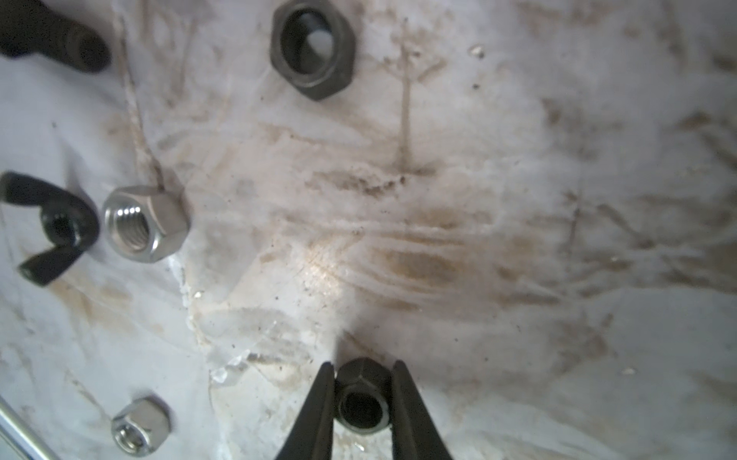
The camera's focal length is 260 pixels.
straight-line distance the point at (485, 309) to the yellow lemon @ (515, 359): no yellow lemon visible
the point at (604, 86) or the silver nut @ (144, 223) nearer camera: the point at (604, 86)
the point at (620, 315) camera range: 3.1 inches
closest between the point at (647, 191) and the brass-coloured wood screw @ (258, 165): no brass-coloured wood screw in this image
